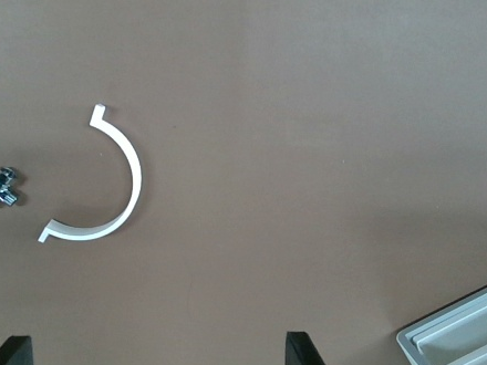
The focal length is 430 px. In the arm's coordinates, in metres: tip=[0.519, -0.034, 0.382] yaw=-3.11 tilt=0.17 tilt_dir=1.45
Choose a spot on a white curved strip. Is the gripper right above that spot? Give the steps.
White curved strip: at (136, 176)
Where the gripper would land: (187, 151)
Error right in the image ≈ -0.065 m
Error up in the image ≈ -0.030 m
Image right, in the arm's axes = (cos(yaw), sin(yaw)) = (cos(-3.11), sin(-3.11)) = (-1.000, -0.032)
Image up, in the arm's axes = (-sin(yaw), cos(yaw)) = (0.032, -1.000)
Move = error right × image right + error up × image up = -0.065 × (-1.000, -0.032) + (-0.030) × (0.032, -1.000) = (0.064, 0.032) m
Goal = tip + move = (0.519, -0.034) + (0.064, 0.032) = (0.583, -0.002) m
Length of the move = √(0.064² + 0.032²) = 0.072 m
Lined up (within 0.02 m)? 0.072 ≥ 0.02, so no
